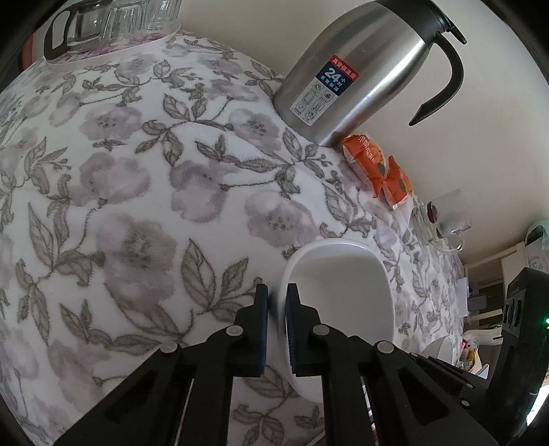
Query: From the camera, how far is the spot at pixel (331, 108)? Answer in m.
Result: About 0.211 m.
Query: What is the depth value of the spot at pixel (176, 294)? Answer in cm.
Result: About 13.5 cm.
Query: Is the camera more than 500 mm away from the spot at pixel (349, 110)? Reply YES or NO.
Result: NO.
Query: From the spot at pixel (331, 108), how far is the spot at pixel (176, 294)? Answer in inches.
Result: About 9.8 in.
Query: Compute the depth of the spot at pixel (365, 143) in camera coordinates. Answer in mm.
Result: About 256 mm.
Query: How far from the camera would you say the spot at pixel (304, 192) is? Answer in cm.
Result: About 22.1 cm.
